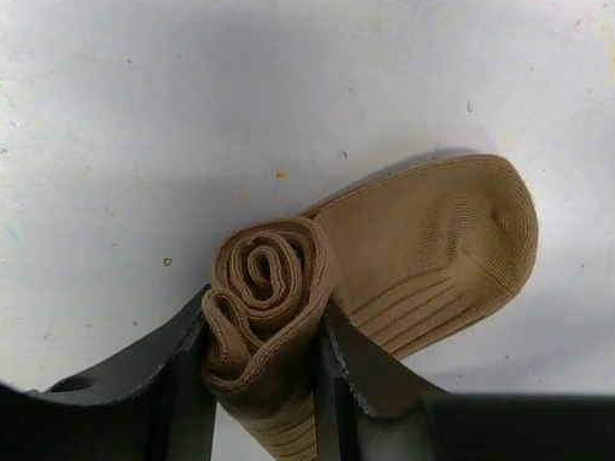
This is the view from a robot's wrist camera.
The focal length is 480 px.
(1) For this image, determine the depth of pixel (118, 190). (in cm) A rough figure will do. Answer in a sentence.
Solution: Pixel (118, 190) appears at a camera distance of 13 cm.
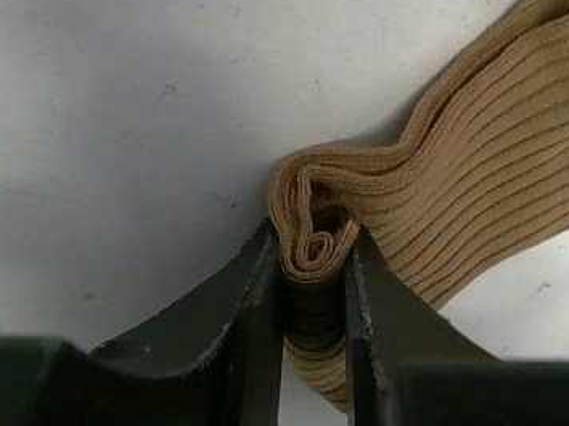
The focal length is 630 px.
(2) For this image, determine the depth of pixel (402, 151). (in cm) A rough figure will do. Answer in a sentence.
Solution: Pixel (402, 151) appears at a camera distance of 16 cm.
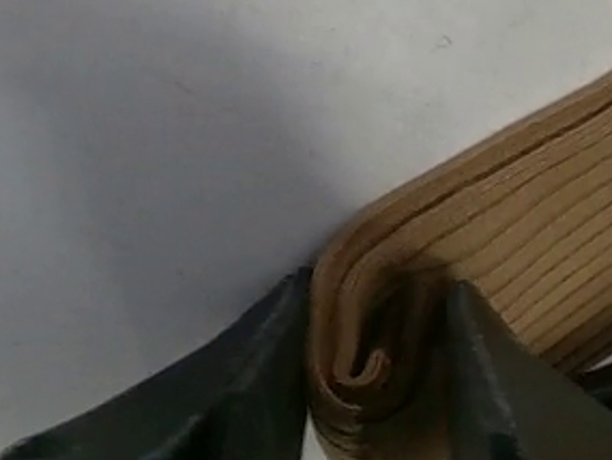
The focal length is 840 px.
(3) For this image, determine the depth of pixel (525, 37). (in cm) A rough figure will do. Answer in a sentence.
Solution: Pixel (525, 37) appears at a camera distance of 15 cm.
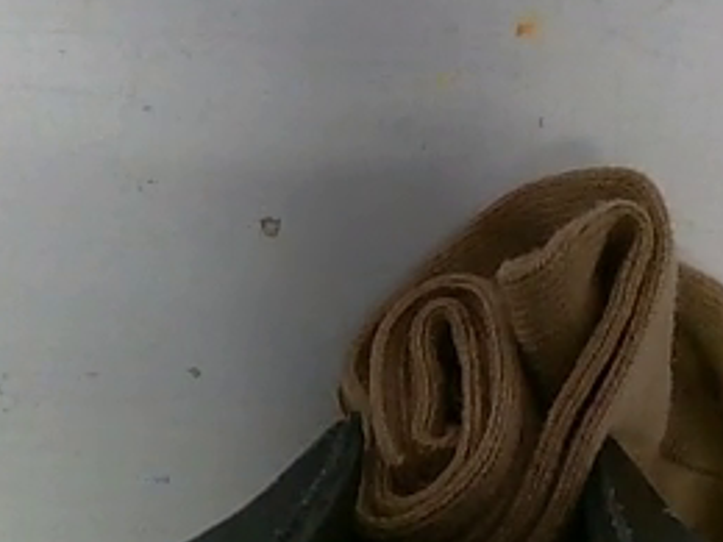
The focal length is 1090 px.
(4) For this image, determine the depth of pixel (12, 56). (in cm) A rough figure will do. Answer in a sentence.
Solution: Pixel (12, 56) appears at a camera distance of 13 cm.
